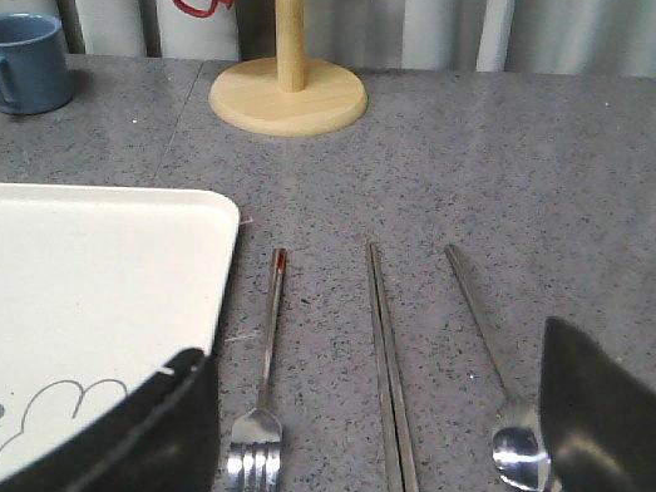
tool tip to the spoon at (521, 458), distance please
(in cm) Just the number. 21.6
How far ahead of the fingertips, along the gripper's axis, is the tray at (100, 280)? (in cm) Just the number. 24.9
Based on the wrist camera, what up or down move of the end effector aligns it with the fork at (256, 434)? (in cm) down: 13.2
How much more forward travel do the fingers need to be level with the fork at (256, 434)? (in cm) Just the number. 14.6
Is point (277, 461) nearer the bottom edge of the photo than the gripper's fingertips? yes
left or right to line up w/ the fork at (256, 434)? left
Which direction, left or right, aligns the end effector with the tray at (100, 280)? left
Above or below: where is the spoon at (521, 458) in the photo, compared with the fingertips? below
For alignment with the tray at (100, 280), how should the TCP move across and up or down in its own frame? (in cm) left: 17.3, down: 10.0
